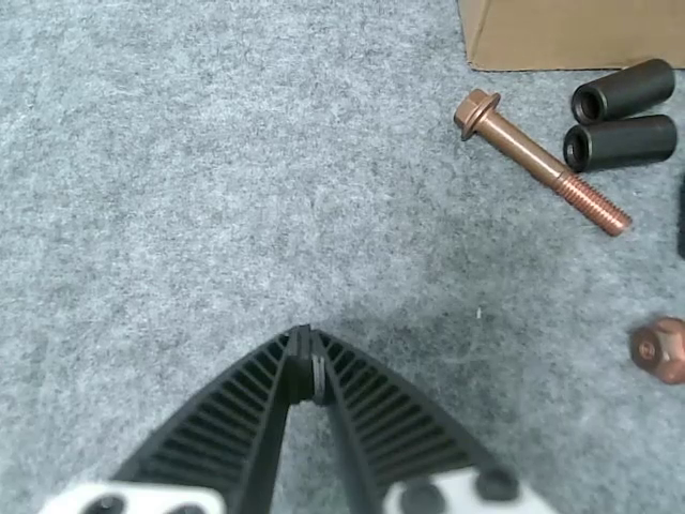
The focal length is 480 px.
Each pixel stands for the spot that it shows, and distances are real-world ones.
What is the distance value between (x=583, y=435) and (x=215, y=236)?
139 mm

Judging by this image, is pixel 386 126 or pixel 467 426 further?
pixel 386 126

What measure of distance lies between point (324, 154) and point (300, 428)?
0.103 meters

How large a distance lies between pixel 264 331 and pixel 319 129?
8.6 cm

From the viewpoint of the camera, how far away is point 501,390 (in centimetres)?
15.5

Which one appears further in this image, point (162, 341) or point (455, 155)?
point (455, 155)

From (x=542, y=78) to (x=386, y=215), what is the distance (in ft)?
0.313

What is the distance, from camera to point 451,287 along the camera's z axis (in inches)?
6.64

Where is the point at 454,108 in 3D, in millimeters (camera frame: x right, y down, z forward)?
(47, -61, 201)

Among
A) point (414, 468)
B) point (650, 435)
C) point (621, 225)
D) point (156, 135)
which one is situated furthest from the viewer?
point (156, 135)

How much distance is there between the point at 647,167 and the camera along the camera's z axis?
188 mm

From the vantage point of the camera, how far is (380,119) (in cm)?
19.9

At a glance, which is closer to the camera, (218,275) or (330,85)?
(218,275)

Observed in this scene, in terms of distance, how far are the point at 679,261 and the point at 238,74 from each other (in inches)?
7.35

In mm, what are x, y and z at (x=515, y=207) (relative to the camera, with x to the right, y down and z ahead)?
(65, -19, 181)

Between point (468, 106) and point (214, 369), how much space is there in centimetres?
13.3

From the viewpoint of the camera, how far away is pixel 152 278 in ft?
0.558

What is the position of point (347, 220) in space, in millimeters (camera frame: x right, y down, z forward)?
(2, -14, 179)

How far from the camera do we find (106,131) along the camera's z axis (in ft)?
0.642

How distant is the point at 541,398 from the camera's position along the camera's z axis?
0.505 ft

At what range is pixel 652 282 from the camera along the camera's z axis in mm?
170

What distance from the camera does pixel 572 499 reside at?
14.2cm

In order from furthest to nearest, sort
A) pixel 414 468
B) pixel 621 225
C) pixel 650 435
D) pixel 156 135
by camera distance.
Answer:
pixel 156 135 > pixel 621 225 > pixel 650 435 > pixel 414 468
